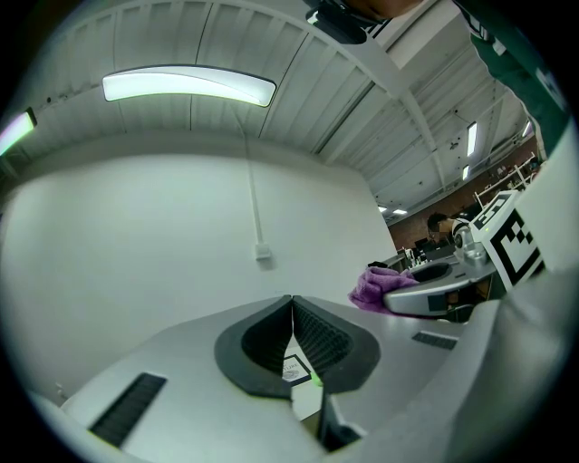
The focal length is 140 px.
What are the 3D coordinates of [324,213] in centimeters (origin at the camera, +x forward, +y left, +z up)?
(119.9, -31.8, 16.3)

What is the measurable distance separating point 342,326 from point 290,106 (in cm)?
152.7

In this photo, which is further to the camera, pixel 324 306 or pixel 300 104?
pixel 300 104

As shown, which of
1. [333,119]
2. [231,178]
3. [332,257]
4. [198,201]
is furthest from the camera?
[333,119]

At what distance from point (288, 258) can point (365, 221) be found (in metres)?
1.14

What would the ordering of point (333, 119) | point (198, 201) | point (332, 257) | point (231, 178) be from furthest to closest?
point (333, 119) → point (332, 257) → point (231, 178) → point (198, 201)

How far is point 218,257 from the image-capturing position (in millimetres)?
687

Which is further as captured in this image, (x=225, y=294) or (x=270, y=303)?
(x=225, y=294)

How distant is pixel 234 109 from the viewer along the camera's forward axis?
892 mm

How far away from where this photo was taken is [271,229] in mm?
897

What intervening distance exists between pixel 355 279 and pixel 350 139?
143.5cm

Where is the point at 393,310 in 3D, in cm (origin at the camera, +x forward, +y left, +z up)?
(12.5, -12.2, -9.3)

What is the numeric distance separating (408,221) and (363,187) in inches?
180.61

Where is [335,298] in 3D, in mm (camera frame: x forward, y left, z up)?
(908, -336, -488)

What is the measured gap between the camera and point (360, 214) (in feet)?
4.90

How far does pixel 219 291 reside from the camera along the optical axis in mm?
627

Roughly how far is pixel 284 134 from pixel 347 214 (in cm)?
108.3

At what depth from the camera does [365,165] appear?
1965 millimetres

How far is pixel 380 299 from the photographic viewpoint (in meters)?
0.14

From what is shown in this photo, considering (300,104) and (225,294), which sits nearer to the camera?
(225,294)

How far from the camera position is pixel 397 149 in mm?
1687

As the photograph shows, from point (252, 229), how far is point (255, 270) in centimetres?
25.3

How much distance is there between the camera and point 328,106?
1.03 meters
